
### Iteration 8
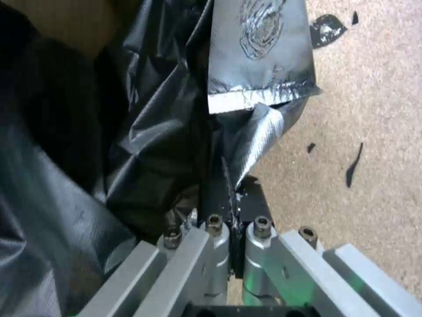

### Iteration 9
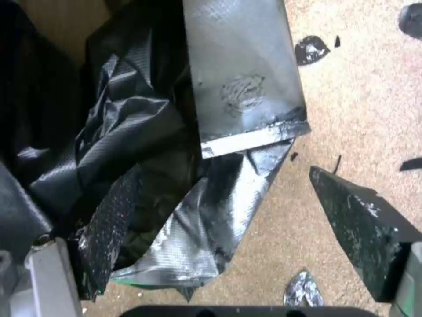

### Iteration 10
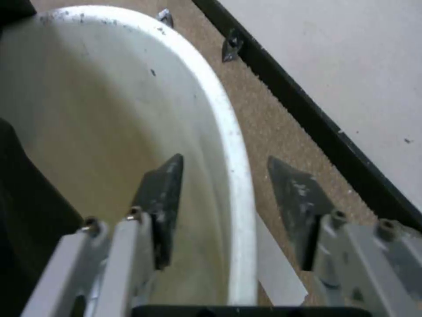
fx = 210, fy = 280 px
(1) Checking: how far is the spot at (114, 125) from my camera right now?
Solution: I'd estimate 21.8 cm.
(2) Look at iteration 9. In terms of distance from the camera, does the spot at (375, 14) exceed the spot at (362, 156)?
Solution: yes
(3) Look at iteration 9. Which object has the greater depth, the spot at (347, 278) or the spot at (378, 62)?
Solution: The spot at (378, 62) is further.
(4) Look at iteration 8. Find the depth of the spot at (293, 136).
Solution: About 36.6 cm from the camera.
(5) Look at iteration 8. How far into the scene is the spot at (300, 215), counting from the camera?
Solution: I'd say 33.4 cm.
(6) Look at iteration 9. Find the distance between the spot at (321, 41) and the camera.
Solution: The depth is 42.7 cm.
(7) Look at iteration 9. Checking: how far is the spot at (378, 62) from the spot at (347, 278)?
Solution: About 29.1 cm.
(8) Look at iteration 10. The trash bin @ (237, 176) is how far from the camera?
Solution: 11.7 cm, roughly.
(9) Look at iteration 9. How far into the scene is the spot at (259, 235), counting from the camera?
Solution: The depth is 35.3 cm.
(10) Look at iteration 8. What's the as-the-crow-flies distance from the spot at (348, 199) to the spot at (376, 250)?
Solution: I get 6.0 cm.
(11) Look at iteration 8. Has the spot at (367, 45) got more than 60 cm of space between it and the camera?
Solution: no
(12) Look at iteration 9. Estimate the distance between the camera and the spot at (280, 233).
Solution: Estimated at 34.6 cm.
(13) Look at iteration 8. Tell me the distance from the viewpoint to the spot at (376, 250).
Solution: Estimated at 29.4 cm.
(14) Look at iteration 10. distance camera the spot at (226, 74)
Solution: Depth: 48.4 cm.
